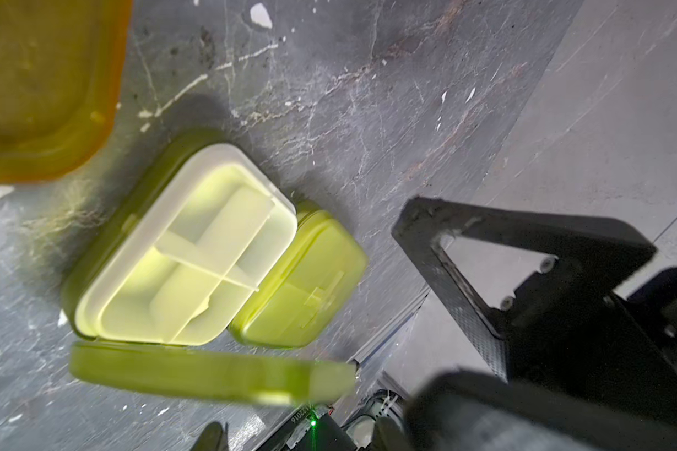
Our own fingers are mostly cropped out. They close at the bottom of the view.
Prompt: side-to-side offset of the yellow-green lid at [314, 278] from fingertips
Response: Right: 0.007 m.

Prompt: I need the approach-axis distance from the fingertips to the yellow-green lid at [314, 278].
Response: About 0.090 m.

